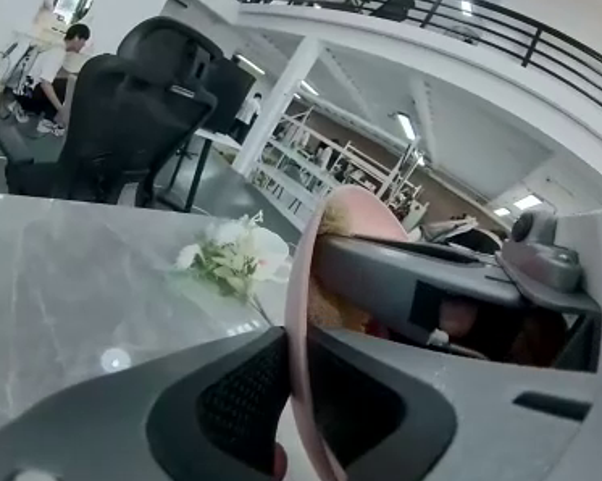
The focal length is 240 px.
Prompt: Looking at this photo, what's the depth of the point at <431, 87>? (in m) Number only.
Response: 2.73

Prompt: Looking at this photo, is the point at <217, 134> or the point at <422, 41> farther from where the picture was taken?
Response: point at <422, 41>

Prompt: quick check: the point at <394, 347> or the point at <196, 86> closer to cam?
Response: point at <394, 347>

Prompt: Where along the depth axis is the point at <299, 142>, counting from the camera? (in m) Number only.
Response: 3.69

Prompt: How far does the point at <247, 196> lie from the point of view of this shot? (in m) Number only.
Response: 3.22

